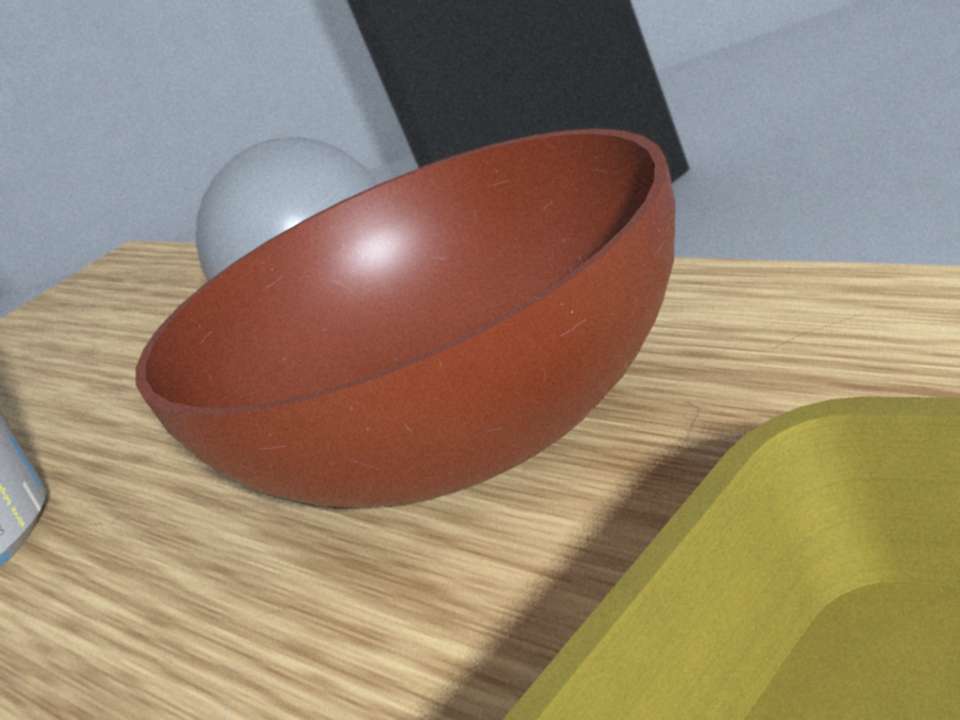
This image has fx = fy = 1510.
the surface at (238, 252) distance from lens ... 48.6cm
distance from camera to the bowl at pixel (416, 299) ... 45.5cm
the surface at (937, 663) observed depth ... 25.4cm
Euclidean the surface at (937, 663)–the bowl at pixel (416, 299) ... 23.3cm
